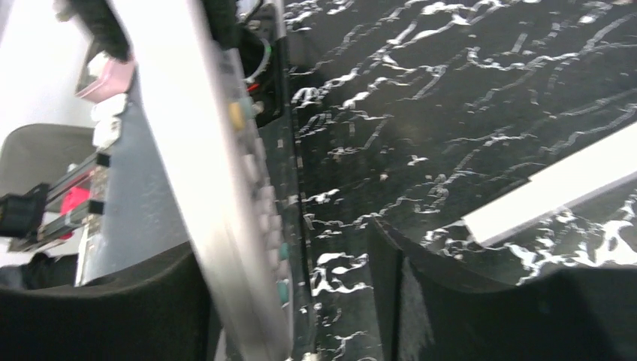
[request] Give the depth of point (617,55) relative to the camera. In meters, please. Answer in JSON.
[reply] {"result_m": 0.230}
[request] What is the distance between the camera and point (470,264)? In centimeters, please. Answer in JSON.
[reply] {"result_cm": 25.2}
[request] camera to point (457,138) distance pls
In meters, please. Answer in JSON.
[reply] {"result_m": 0.282}
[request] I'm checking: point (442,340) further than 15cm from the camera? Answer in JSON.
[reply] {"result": false}
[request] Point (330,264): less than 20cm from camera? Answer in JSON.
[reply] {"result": false}
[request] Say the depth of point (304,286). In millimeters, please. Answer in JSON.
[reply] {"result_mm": 335}
